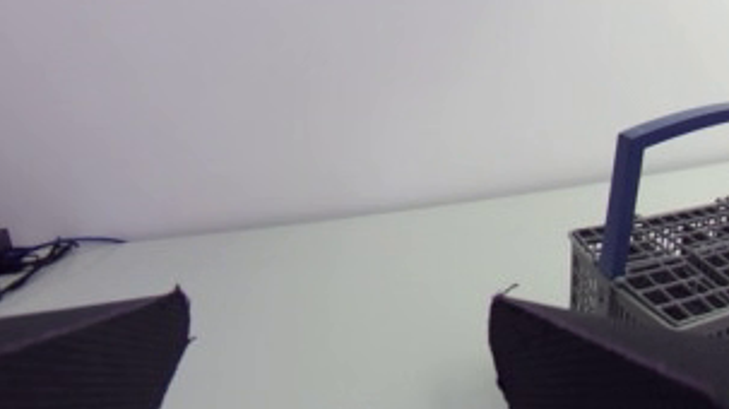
Query: Can you tell if point <326, 172> is closer to the camera than point <614, 191>? Yes or no?
Result: no
Query: How far does the camera sit from point <393, 85>?
Result: 30.4 inches
Query: How long would a straight line from point <614, 191> to point <393, 85> be?
Result: 20.2 inches
Query: How far off is point <268, 143> from whoever took this picture?
Result: 30.9 inches
